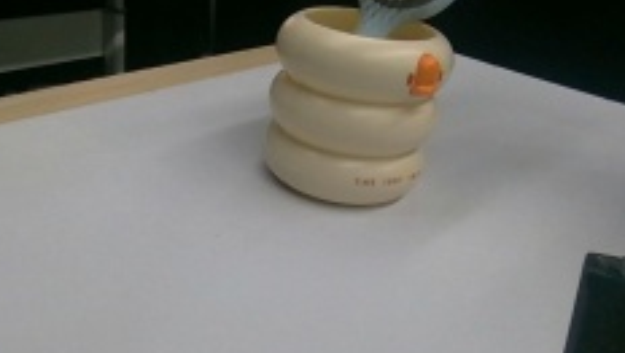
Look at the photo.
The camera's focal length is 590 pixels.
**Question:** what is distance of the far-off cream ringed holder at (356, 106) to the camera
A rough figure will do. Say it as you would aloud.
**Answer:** Three hundred thirty-four millimetres.

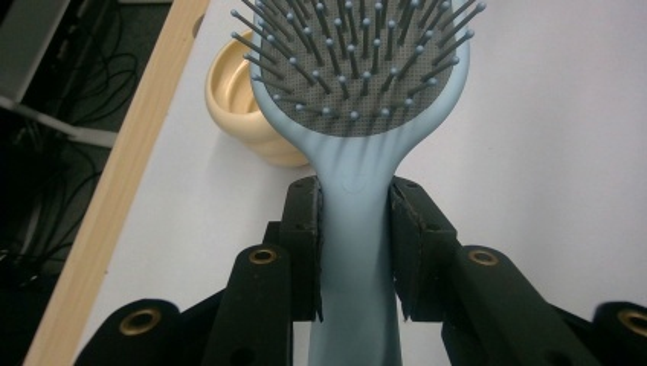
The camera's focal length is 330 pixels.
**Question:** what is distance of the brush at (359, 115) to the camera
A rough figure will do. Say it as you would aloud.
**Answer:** Ninety-six millimetres.

